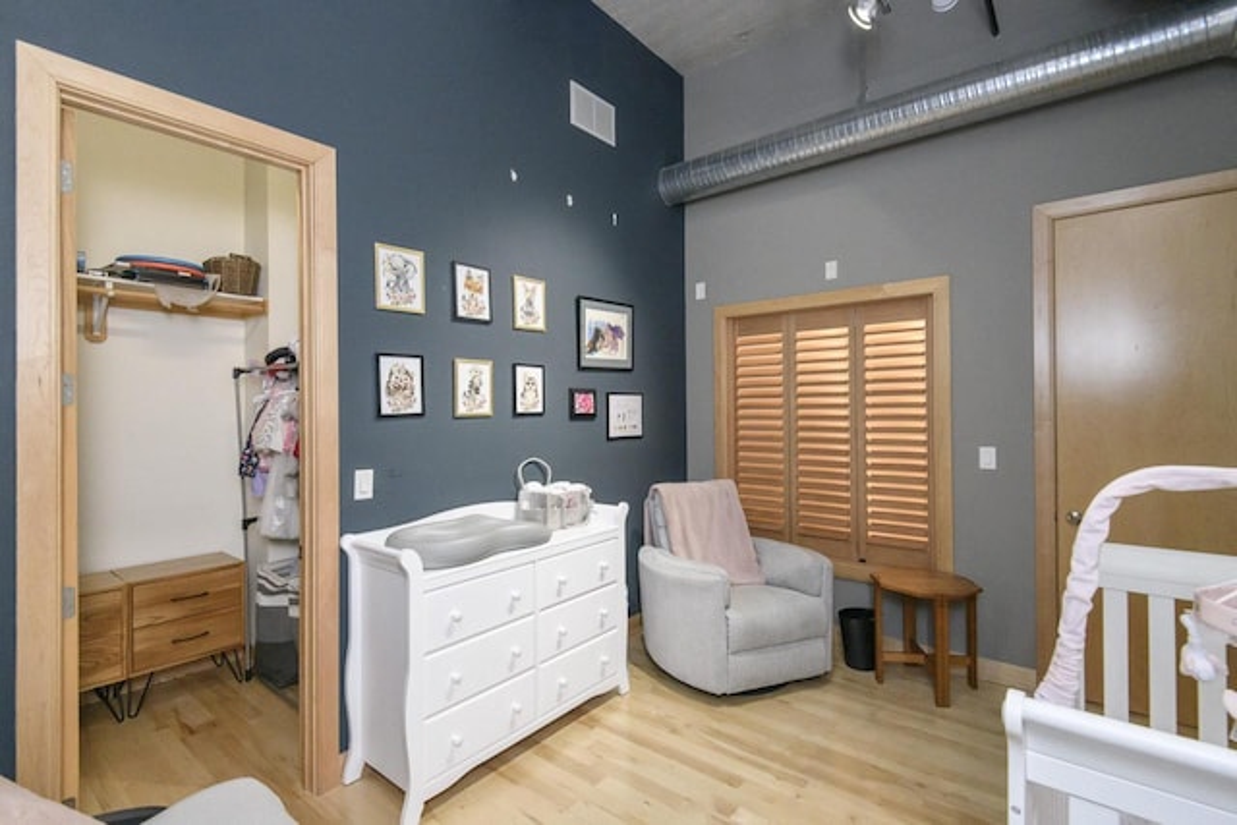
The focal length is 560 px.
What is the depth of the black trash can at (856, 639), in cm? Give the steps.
Endpoints: (856, 607), (858, 671)
Actual size ≈ 34.4 cm
Size in the image = √((858 - 856)² + (671 - 607)²) = 64 px
Distance = focal length · actual size / size in the image = 560 · 34.4 / 64 = 301.0 cm
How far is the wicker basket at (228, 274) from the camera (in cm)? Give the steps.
Endpoints: (203, 268), (262, 268)
Actual size ≈ 30.9 cm
Size in the image = 262 - 203 = 59 px
Distance = focal length · actual size / size in the image = 560 · 30.9 / 59 = 293.3 cm
